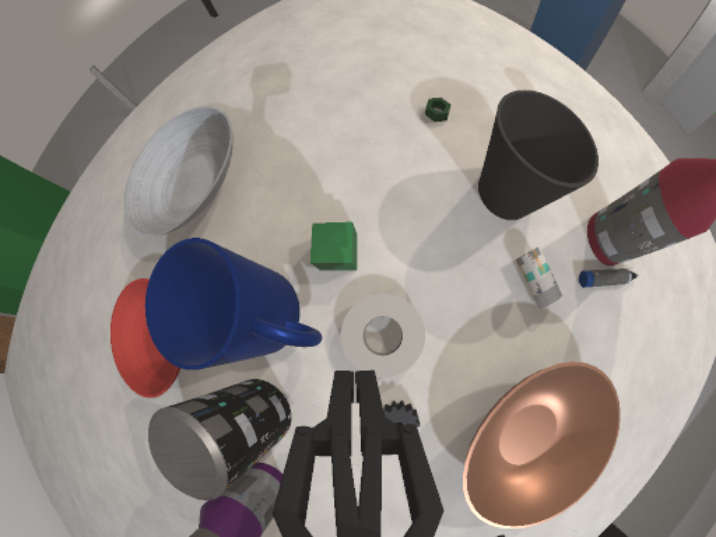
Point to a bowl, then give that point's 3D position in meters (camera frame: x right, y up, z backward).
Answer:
(541,446), at (0.180, -0.174, -0.191)

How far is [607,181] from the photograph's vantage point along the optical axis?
0.234 meters

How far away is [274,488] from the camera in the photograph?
192 mm

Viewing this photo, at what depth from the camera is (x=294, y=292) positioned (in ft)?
0.809

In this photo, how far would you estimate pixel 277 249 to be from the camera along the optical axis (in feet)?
0.862

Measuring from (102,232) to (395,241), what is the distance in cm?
44.6

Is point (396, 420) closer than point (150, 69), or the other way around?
point (396, 420)

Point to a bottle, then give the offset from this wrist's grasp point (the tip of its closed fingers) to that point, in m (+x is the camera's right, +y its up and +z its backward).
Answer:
(242, 505), offset (-0.089, -0.124, 0.000)

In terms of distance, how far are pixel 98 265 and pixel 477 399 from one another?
53.1 centimetres

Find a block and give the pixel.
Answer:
(333, 246)

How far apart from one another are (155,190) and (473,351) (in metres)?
0.411

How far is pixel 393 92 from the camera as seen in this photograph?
285 millimetres

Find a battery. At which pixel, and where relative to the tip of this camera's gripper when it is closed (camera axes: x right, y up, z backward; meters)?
[539, 277], offset (0.158, 0.055, -0.056)

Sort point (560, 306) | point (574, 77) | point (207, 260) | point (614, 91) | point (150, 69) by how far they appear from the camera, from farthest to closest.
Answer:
point (150, 69)
point (614, 91)
point (574, 77)
point (560, 306)
point (207, 260)

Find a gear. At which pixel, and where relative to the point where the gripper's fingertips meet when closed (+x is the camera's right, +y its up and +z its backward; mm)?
(402, 414), offset (38, -56, -54)

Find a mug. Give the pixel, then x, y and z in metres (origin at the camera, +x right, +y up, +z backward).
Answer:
[207,304], at (-0.137, -0.032, -0.227)

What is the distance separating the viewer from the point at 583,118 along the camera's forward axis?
25.3 cm

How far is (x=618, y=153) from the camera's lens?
0.238 m

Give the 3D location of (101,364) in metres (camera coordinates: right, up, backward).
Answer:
(-0.377, -0.141, -0.268)

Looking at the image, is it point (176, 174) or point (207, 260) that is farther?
point (176, 174)

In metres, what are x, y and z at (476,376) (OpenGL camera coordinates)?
(0.105, -0.096, -0.219)

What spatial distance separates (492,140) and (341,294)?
0.179m

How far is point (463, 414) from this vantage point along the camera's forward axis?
0.700 ft
